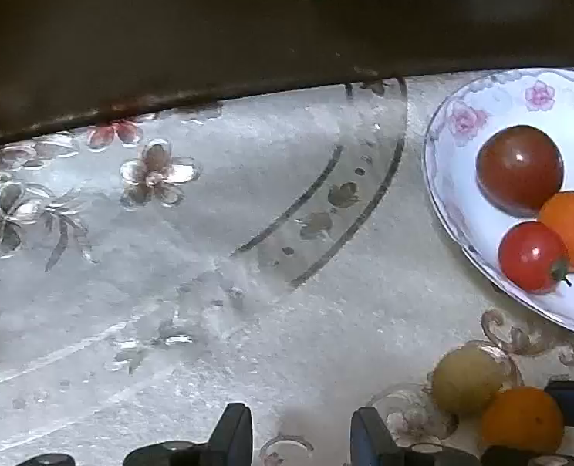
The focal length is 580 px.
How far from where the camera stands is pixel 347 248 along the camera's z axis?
0.837 ft

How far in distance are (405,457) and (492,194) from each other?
169mm

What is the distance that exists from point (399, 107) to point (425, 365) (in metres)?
0.151

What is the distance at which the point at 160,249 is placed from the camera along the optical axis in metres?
0.257

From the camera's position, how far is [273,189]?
0.280 metres

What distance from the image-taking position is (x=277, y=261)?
0.251 metres

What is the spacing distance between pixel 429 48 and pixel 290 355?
0.194m

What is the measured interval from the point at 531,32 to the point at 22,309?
1.026ft

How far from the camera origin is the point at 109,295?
241 mm

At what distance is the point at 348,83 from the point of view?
320 millimetres

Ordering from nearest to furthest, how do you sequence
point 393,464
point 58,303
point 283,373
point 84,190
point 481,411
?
point 393,464, point 481,411, point 283,373, point 58,303, point 84,190

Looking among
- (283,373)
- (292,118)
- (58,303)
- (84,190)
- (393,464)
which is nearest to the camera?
(393,464)

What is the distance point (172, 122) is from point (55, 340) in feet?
0.443

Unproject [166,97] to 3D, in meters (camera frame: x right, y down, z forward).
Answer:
(-0.066, -0.075, 0.306)

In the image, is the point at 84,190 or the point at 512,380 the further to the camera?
the point at 84,190

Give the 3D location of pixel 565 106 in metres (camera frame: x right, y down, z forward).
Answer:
(0.155, -0.074, 0.291)

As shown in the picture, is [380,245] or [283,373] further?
[380,245]

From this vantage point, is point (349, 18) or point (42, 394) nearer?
point (42, 394)

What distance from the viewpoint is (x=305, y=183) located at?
11.10 inches

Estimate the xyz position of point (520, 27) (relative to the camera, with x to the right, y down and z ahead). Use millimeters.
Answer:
(135, -124, 304)

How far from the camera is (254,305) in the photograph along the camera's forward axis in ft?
0.776

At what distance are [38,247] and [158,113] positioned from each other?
98 mm

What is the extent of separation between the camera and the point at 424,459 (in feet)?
0.333
